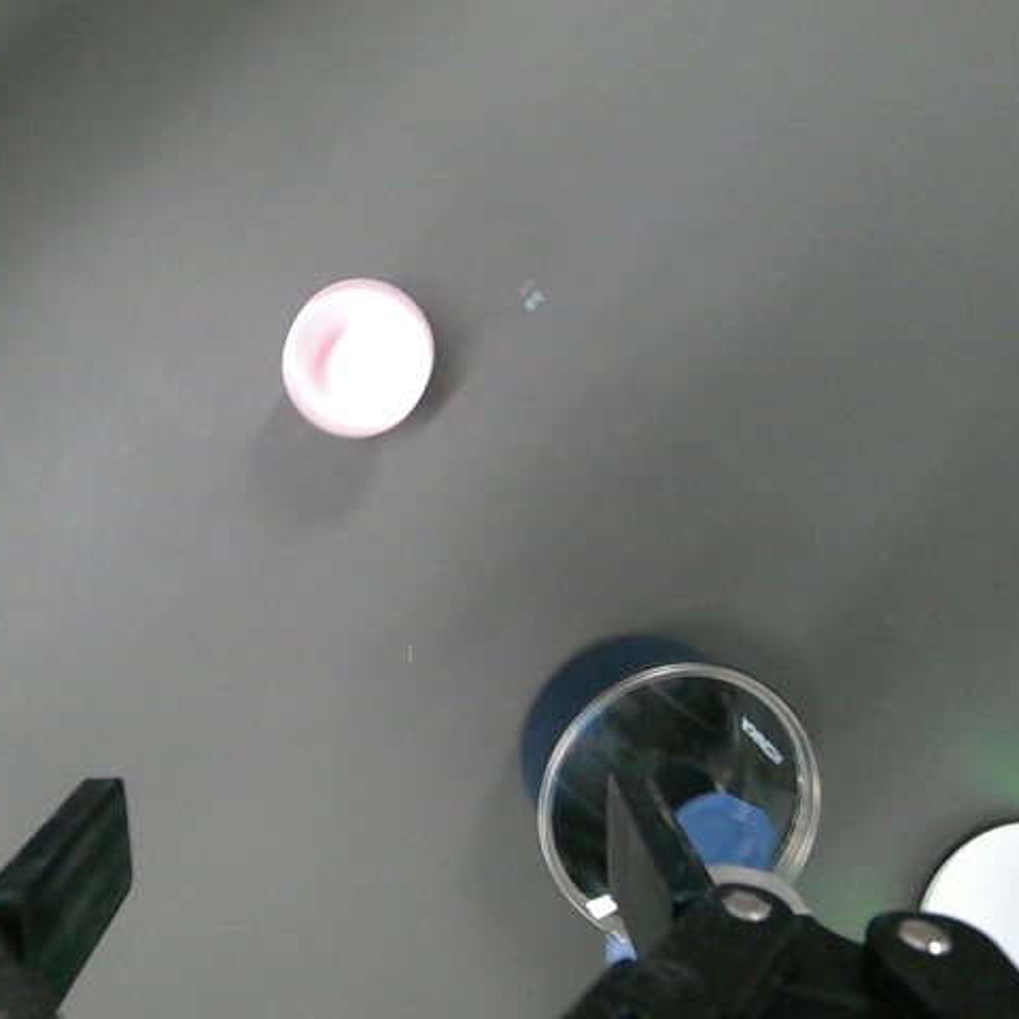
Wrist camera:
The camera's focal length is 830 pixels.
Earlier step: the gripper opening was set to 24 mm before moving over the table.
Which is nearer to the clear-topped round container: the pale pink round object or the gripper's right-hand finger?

The gripper's right-hand finger is nearer, as it overlaps the container in the view.

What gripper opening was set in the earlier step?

24 mm

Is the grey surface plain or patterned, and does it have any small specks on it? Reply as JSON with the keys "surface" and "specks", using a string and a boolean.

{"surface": "plain", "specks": true}

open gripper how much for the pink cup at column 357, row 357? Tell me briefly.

About 7.8 centimeters, judging by the image.

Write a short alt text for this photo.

A gripper's dark fingers over a grey surface with a few round objects on it, seen from above.

